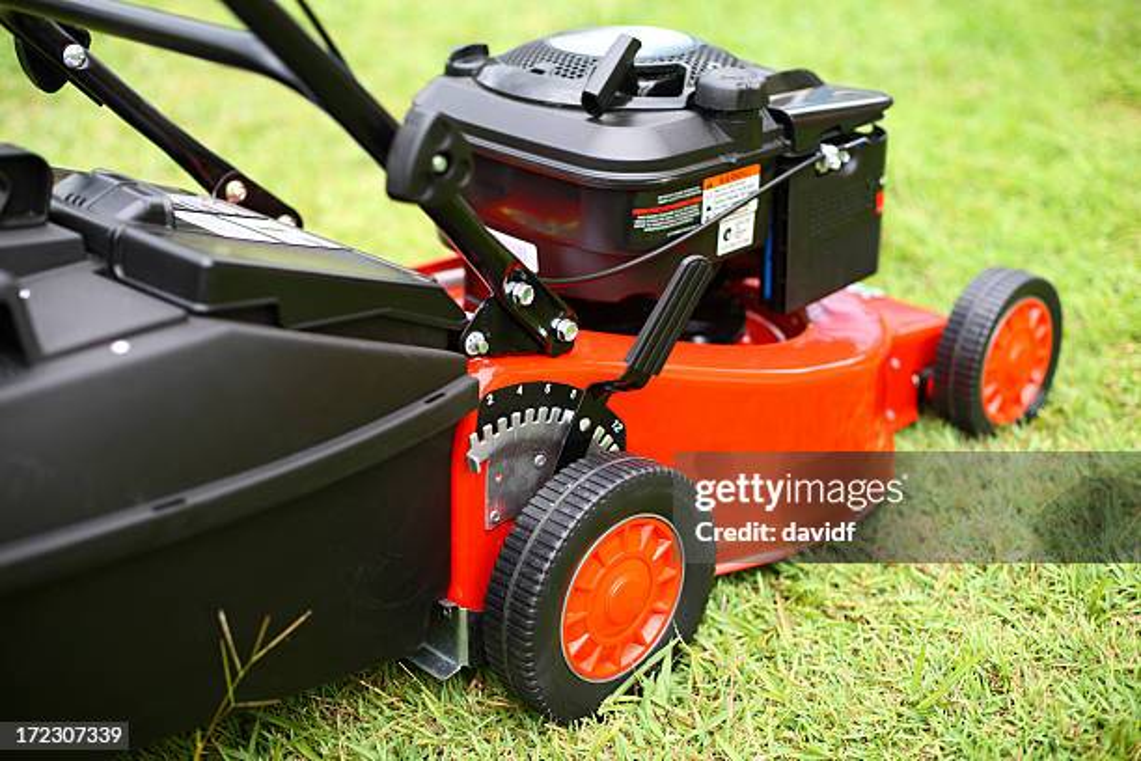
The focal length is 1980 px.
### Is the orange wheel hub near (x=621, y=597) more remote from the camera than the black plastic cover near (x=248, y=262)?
yes

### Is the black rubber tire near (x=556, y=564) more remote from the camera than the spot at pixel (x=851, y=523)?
no

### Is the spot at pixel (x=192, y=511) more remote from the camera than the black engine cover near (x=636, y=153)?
no

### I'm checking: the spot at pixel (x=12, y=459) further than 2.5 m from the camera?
no

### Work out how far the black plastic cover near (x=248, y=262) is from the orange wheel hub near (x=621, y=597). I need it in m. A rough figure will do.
0.39

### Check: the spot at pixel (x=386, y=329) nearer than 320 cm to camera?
yes

